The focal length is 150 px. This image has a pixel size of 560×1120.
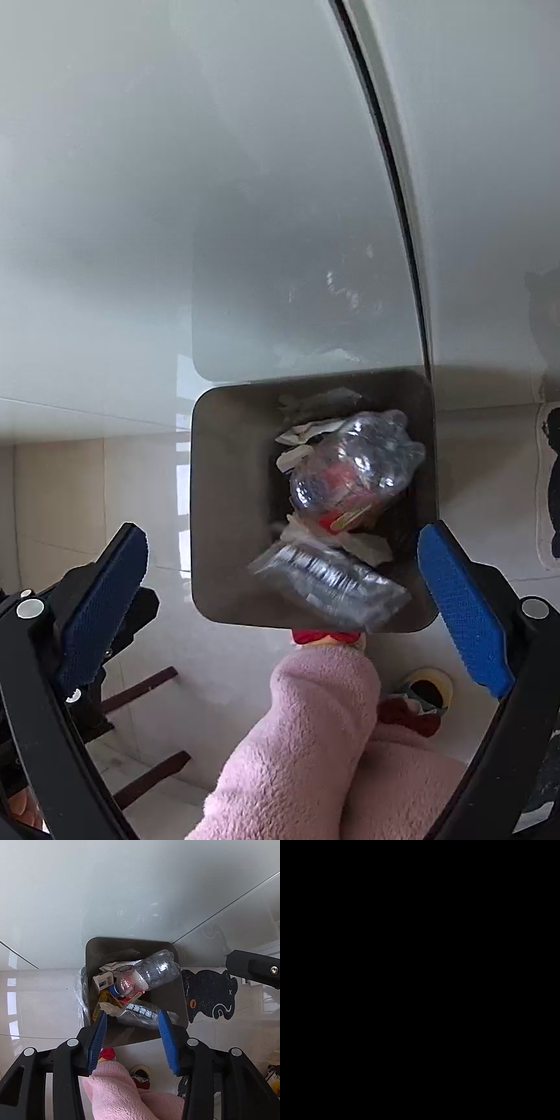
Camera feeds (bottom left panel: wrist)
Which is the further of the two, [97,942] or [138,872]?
[97,942]

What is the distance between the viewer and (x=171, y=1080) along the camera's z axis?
655 mm

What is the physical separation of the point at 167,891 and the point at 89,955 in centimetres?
18.2

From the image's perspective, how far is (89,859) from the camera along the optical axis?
0.303 feet

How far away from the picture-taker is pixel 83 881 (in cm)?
12.1

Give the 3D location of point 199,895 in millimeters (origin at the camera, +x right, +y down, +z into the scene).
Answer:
(75, -105, 156)

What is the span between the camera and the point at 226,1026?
80.8cm

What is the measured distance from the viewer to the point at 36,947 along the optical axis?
266 millimetres

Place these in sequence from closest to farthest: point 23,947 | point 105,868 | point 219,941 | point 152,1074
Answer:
point 105,868, point 23,947, point 219,941, point 152,1074

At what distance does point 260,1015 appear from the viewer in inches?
38.71

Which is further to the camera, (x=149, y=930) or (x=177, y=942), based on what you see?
(x=177, y=942)

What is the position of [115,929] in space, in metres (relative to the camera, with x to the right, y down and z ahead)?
(-0.041, -0.086, 0.242)

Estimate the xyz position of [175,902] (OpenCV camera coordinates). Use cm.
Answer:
(4.6, -10.0, 17.4)

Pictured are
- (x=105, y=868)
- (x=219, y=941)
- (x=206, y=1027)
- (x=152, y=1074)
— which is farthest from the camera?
(x=206, y=1027)

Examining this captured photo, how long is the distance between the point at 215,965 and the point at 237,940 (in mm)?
411

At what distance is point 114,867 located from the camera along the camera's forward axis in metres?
0.109

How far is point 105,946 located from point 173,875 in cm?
20.3

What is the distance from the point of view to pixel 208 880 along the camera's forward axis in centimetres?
12.6

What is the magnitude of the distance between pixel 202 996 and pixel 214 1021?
18.2 centimetres

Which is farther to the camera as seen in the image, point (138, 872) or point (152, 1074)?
point (152, 1074)

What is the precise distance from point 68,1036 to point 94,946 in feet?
1.484

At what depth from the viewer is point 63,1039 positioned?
533 millimetres

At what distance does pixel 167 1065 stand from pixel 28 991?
0.725 metres
